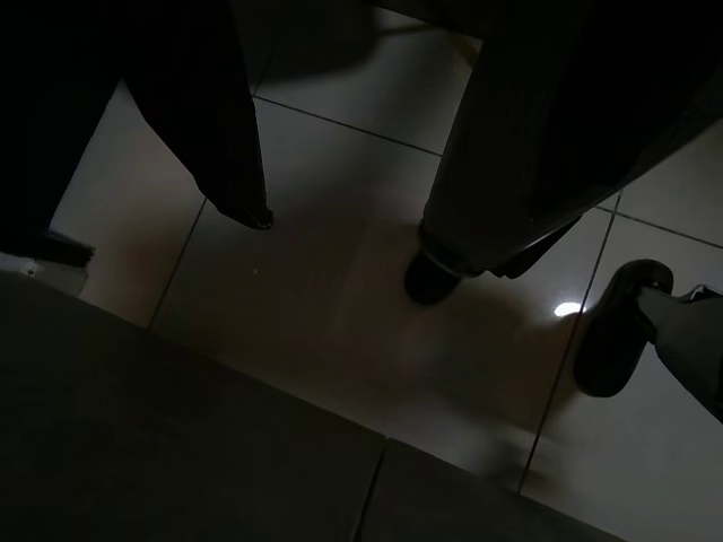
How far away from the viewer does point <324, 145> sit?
I'd estimate 644mm.
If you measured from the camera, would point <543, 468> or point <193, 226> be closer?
Should be point <543, 468>.
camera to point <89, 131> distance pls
It's about 681mm away.
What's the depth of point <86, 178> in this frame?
Around 684mm.
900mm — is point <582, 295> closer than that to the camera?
Yes
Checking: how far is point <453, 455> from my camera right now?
561mm.
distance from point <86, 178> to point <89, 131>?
The distance is about 73mm.
